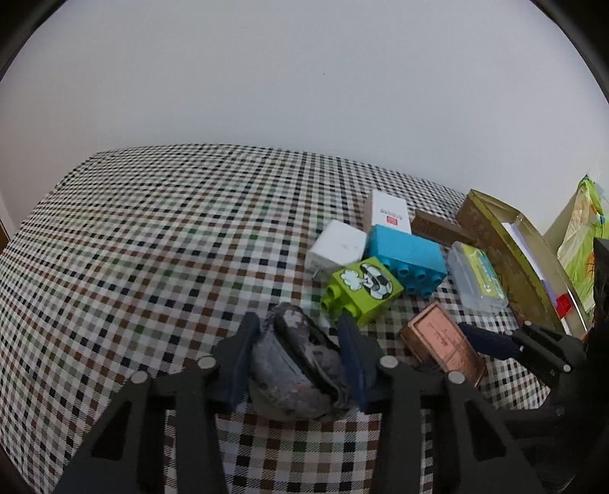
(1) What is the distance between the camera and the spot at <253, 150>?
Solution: From the lens, the spot at <253, 150> is about 32.1 centimetres away.
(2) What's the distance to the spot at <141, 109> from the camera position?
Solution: The camera is separated from the spot at <141, 109> by 26.7 centimetres.
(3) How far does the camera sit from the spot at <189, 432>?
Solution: The distance between the camera and the spot at <189, 432> comes out to 4.8 centimetres.
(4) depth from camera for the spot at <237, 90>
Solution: The depth of the spot at <237, 90> is 26.8 centimetres.
